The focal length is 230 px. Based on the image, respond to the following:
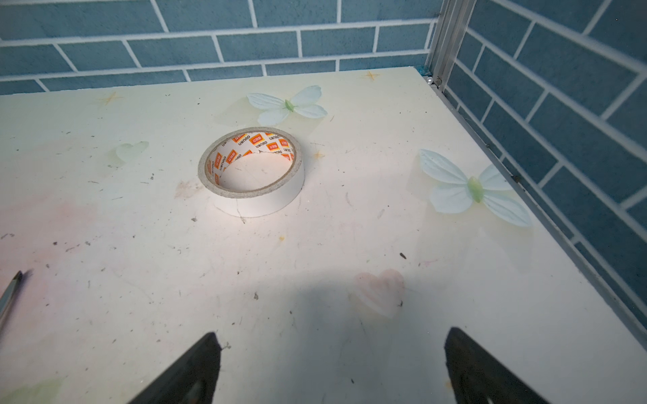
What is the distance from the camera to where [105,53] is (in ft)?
1.112

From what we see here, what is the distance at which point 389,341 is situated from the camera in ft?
0.480

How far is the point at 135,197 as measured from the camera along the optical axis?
0.707ft

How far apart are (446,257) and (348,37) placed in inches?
14.05

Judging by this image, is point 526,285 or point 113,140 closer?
point 526,285

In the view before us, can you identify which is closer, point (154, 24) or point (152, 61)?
point (154, 24)

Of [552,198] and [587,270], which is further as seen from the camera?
[552,198]

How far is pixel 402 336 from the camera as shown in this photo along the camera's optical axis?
5.82 inches

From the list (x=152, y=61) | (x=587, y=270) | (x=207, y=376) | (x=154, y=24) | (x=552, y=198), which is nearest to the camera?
(x=207, y=376)

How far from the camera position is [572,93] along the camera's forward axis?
225 mm

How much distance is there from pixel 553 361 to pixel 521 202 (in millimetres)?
127

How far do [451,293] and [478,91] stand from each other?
0.319 metres

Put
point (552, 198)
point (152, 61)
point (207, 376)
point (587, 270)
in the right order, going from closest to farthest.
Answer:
point (207, 376), point (587, 270), point (552, 198), point (152, 61)

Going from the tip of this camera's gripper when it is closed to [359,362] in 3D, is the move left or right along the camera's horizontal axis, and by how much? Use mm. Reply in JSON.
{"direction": "right", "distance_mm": 19}

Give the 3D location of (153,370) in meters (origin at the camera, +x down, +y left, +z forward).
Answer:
(0.089, 0.106, 0.137)

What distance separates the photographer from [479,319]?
154 millimetres

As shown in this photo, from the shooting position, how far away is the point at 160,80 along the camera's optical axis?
375mm

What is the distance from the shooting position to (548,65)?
0.244 meters

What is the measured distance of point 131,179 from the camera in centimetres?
23.0

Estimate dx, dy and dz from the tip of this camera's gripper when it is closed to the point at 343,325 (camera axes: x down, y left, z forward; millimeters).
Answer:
(20, -11, 57)

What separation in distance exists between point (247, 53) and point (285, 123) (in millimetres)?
175

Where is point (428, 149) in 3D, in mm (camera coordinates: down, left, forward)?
(-65, -111, 257)

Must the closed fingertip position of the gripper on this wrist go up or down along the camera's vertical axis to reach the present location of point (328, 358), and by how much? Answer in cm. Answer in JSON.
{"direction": "down", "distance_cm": 3.4}

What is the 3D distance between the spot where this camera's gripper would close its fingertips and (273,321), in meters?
0.071

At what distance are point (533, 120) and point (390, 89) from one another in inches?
6.98

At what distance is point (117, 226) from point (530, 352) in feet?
1.058

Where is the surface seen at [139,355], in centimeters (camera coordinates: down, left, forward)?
(8.4, 11.9, 14.1)
